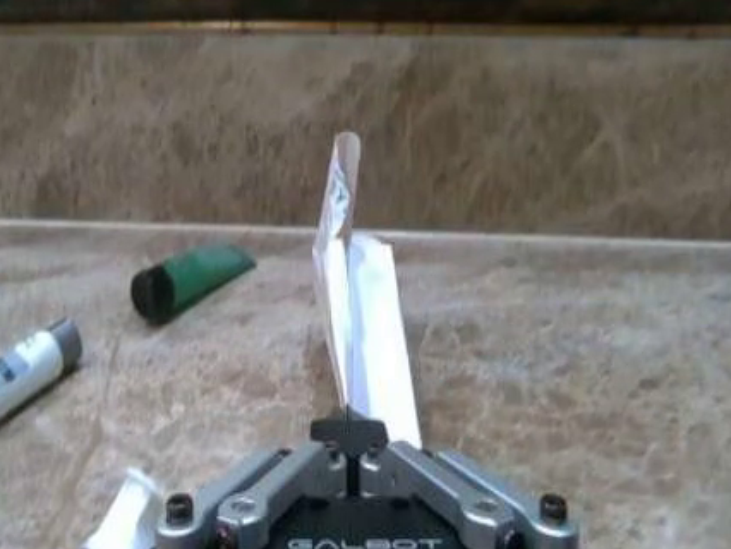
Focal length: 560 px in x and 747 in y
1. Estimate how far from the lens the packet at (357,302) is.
Approximately 0.292 m.
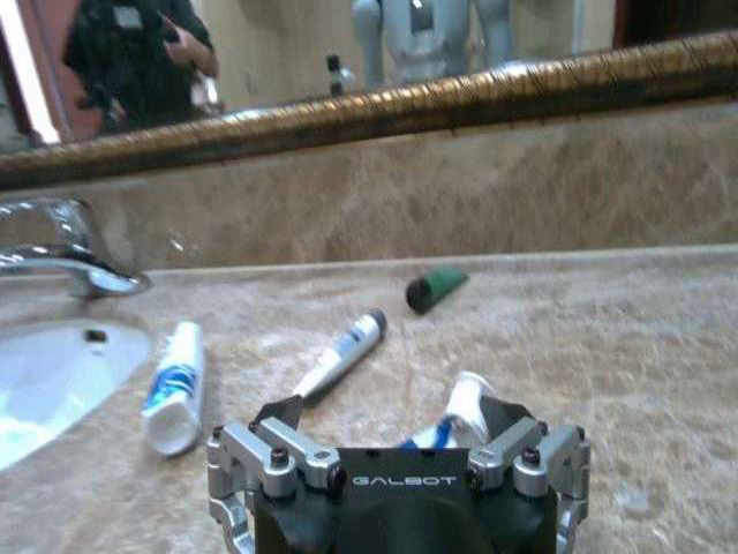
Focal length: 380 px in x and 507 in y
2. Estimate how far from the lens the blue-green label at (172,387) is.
Approximately 0.278 m.
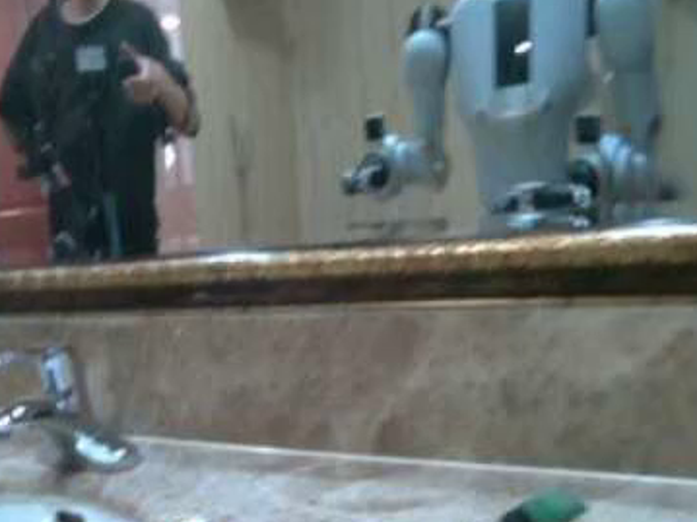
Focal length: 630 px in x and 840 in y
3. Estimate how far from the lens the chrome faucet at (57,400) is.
Approximately 0.706 m.
